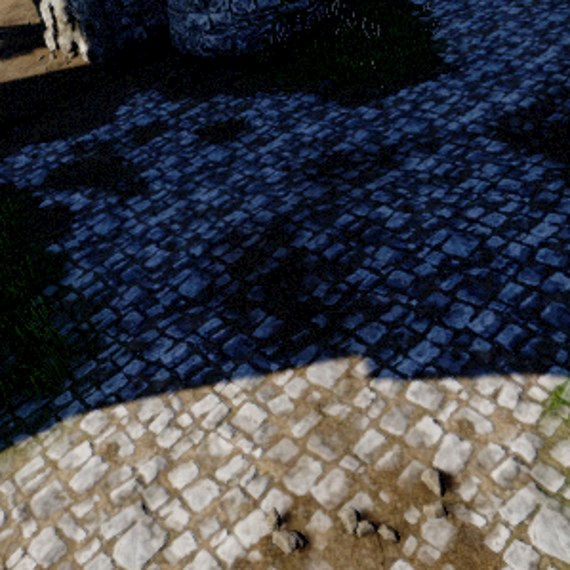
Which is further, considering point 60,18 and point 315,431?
point 60,18

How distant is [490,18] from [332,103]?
510 cm

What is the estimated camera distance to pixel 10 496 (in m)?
7.04

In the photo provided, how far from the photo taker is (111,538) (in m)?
6.47

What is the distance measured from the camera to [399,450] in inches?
263

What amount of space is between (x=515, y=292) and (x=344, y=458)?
311 centimetres

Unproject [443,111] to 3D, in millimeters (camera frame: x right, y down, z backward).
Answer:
(3107, -3501, -11947)

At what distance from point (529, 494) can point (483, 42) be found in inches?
431

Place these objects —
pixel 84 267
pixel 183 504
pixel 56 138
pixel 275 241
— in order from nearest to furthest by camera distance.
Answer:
1. pixel 183 504
2. pixel 275 241
3. pixel 84 267
4. pixel 56 138

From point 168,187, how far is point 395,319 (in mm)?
5689

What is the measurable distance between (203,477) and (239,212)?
4922 mm

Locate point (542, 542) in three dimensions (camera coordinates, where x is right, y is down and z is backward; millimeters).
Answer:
(2245, 2207, -5909)

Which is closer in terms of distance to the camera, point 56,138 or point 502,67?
point 502,67

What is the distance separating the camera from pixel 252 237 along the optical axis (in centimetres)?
979

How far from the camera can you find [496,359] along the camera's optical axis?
7.30 m

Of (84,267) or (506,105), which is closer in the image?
(84,267)

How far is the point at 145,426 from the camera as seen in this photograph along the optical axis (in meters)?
7.41

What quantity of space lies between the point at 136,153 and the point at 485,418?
9.06 metres

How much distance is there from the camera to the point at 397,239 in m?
9.10

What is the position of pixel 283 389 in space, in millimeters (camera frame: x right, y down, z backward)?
(-49, 1183, -7484)

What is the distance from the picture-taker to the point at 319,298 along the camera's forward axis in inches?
335

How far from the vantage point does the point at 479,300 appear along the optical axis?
7.95 m

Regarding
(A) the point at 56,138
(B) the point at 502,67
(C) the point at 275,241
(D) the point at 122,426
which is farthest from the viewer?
(A) the point at 56,138
